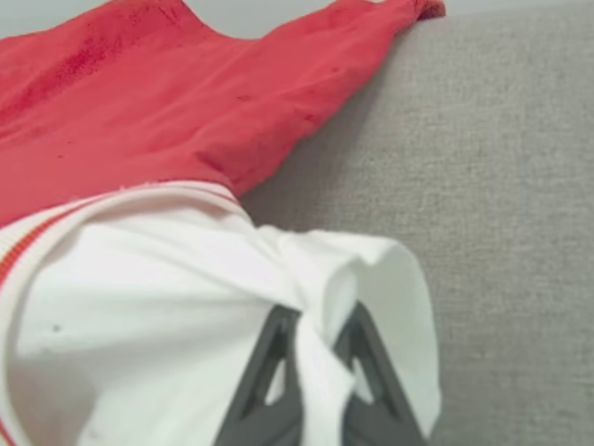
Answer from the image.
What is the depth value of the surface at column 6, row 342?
Roughly 11.1 cm.

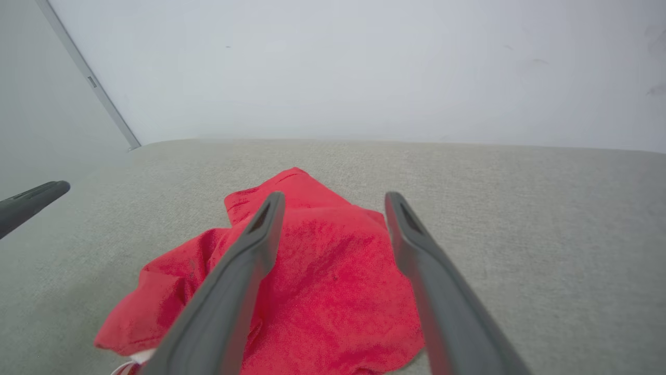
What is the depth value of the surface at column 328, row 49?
Roughly 54.7 cm.

